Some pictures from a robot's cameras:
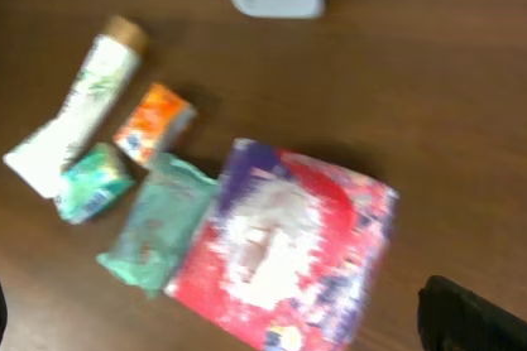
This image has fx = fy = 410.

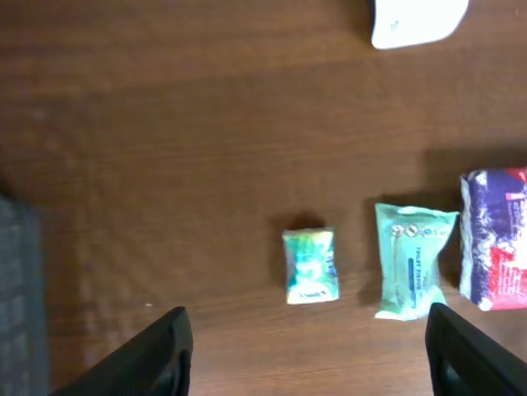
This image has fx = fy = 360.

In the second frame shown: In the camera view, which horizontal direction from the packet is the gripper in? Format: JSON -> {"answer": "left"}
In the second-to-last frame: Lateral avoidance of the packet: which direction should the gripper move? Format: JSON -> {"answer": "right"}
